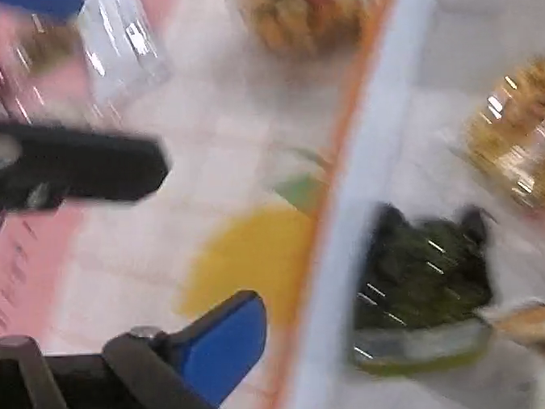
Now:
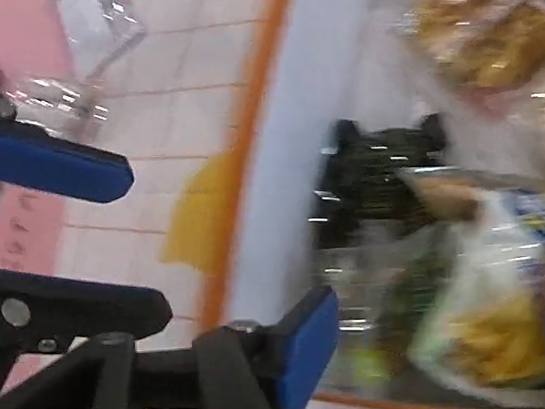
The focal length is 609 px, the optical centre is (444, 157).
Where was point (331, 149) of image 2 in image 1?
[373, 232]
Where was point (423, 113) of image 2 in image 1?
[463, 207]
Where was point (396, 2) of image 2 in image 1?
[443, 88]
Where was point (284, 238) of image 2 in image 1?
[330, 324]
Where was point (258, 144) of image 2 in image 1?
[327, 234]
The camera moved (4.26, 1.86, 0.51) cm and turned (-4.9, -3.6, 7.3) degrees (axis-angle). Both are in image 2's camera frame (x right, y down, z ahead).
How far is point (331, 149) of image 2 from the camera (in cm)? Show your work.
Same point in image 1: (373, 232)
Lens distortion: small
Corrected for the turn = (373, 232) rotated by (4.9, 3.6, -7.3) degrees = (419, 185)
Parallax in x = 419 - 331 = 88 px
Pixels from centre = 419 - 444 = -25 px
Depth = (focal length * move right - pixels from centre * move ahead) / parallax = (609 * 4.26 - (-25) * 0.51) / 88 = (2594.34 - (-12.75)) / 88 = 2607.09 / 88 = 29.6 cm
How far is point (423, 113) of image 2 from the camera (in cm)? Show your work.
Same point in image 1: (463, 207)
Lens distortion: small
Corrected for the turn = (463, 207) rotated by (4.9, 3.6, -7.3) degrees = (504, 150)
Parallax in x = 504 - 423 = 81 px
Pixels from centre = 504 - 444 = 60 px
Depth = (focal length * move right - pixels from centre * move ahead) / parallax = (609 * 4.26 - 60 * 0.51) / 81 = (2594.34 - 30.6) / 81 = 2563.74 / 81 = 31.7 cm
